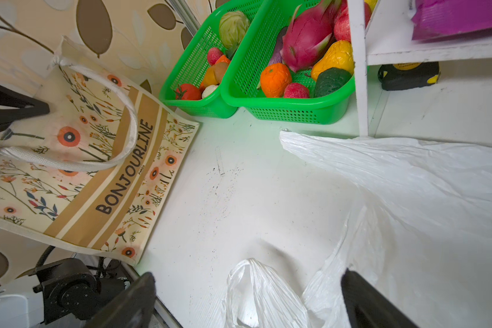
- Is the white shelf rack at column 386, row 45 less than 600 millimeters away from the gripper tips or not? Yes or no?
= yes
- teleop check: sideways distance from claw to the bag at column 87, row 210? Give it in mm. A rough figure will do. Number only. Use signs: + is left.
= +313
- What is the depth gap between the gripper fingertips and the bag at column 87, row 210, along the approach direction only? Give it in mm. A rough figure will do. Number only.
= 252
